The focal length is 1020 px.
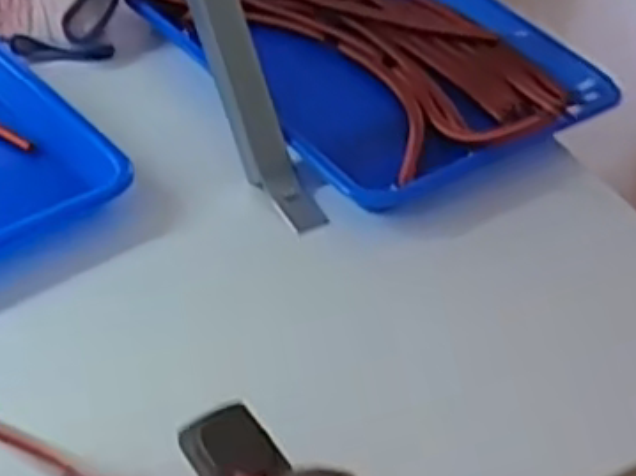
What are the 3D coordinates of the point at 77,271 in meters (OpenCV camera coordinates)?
(-0.148, 0.022, 0.642)

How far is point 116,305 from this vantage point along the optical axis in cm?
65.0

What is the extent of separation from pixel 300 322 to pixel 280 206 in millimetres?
77

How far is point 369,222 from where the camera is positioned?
2.137ft

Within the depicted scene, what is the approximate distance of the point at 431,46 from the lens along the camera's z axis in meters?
0.786

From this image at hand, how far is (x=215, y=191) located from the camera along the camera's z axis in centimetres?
66.7

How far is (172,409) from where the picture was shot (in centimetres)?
66.3

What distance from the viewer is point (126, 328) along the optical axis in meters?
0.653

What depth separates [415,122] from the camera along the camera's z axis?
71.1cm

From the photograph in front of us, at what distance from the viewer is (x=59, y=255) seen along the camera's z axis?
641mm

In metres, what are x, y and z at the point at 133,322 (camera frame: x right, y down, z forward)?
(-0.116, 0.055, 0.654)

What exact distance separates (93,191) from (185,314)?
0.096 meters

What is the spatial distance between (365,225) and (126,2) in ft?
0.929

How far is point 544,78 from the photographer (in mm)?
751

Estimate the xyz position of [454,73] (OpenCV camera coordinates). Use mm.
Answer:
(103, -122, 766)

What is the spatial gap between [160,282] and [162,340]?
0.125 feet
